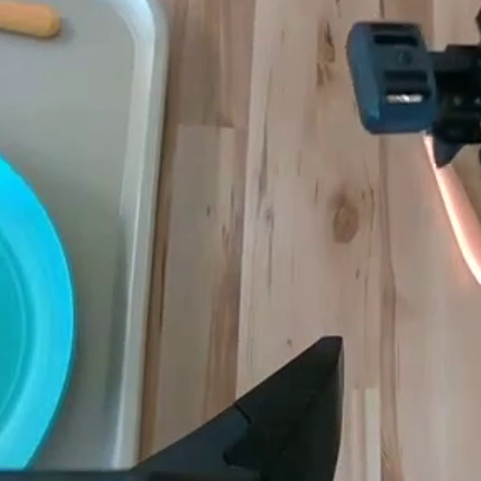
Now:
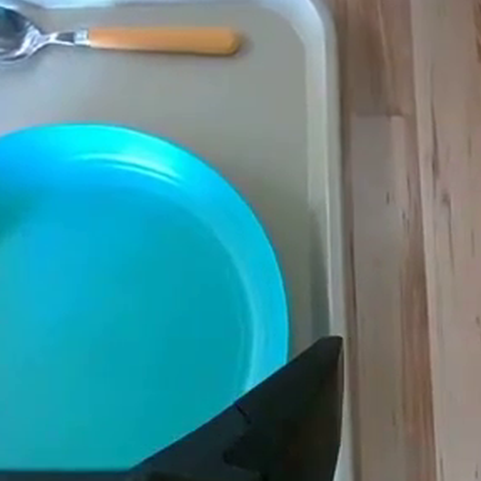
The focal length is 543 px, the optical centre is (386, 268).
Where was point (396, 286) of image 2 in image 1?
[207, 301]
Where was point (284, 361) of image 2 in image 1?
[63, 375]
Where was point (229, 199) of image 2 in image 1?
[20, 194]
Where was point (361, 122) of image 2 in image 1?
[187, 131]
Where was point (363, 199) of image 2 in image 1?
[181, 209]
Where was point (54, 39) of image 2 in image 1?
out of view
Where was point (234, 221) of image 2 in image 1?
[25, 218]
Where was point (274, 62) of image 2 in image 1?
[98, 54]
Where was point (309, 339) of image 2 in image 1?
[104, 352]
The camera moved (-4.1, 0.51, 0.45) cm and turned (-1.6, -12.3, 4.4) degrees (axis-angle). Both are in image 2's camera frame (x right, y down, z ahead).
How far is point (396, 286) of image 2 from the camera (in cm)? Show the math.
Same point in image 1: (207, 301)
Lens distortion: small
Corrected for the turn = (207, 301) rotated by (1.6, 12.3, -4.4) degrees = (332, 293)
Disparity in x = 332 - 396 = -64 px
Pixels from centre = 332 - 386 = -54 px
Depth = (focal length × move right - pixels from centre × move ahead) / disparity = (543 × (-4.1) - (-54) × 0.45) / (-64) = (-2226.3 - (-24.3)) / (-64) = -2202 / (-64) = 34.4 cm
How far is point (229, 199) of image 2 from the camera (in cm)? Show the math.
Same point in image 1: (20, 194)
Lens distortion: too large to triangulate
Depth by eye ≈ 31.1 cm
